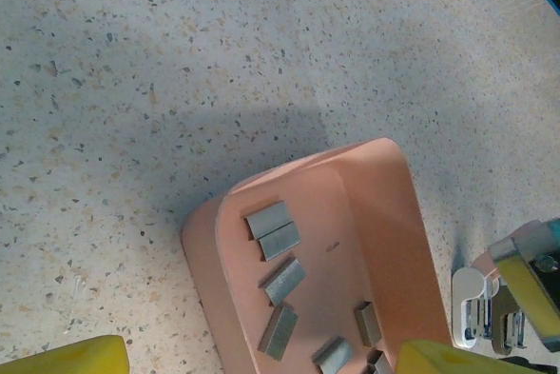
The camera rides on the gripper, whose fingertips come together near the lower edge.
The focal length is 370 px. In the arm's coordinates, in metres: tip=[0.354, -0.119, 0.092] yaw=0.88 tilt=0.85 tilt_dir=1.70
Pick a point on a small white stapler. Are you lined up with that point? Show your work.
Small white stapler: at (473, 316)
Spot straight below the gripper: (146, 319)
Offset right in the picture ≈ 0.264 m
Offset up in the picture ≈ -0.020 m
Picture right, in the arm's axes = (cos(yaw), sin(yaw)) = (cos(0.88), sin(0.88)) = (0.637, 0.771)
Picture up, in the arm's axes = (-sin(yaw), cos(yaw)) = (-0.771, 0.637)
Move = offset right × picture right + offset up × picture up = 0.264 × (0.637, 0.771) + (-0.020) × (-0.771, 0.637) = (0.184, 0.191) m
Goal = tip + move = (0.354, -0.119) + (0.184, 0.191) = (0.538, 0.072) m
Distance to move = √(0.184² + 0.191²) = 0.265 m
Lined up (within 0.02 m)? 0.265 ≥ 0.02, so no
